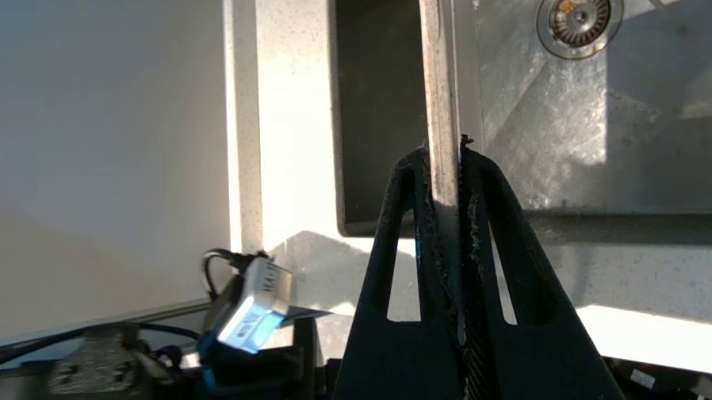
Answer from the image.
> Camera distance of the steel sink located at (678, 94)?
It's roughly 0.568 m from the lens.
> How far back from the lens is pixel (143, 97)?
It's roughly 0.696 m from the lens.
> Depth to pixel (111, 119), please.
Somewhere near 0.670 m.
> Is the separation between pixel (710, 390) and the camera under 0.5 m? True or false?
False
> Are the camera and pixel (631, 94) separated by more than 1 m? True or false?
False
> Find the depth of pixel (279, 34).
Somewhere near 0.752 m.
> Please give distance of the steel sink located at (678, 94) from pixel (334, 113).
It's about 0.423 m.
